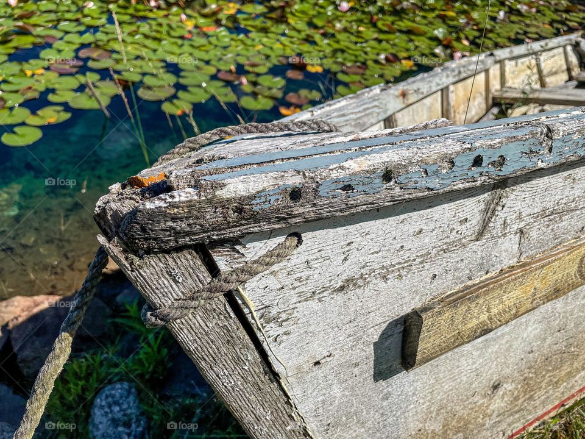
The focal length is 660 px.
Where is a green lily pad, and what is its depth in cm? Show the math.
Pixel: (48, 116)
Endpoints: (25, 121), (70, 113)
Size in the image = sqrt((70 - 25)^2 + (121 - 113)^2) = 46 px
Physical size ≈ 14.0 cm
Distance from the camera = focal length * physical size / size in the image = 660 * 14.0 / 46 = 200.9 cm
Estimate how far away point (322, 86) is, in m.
2.417
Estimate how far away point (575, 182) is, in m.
1.048
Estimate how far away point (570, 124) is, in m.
0.931
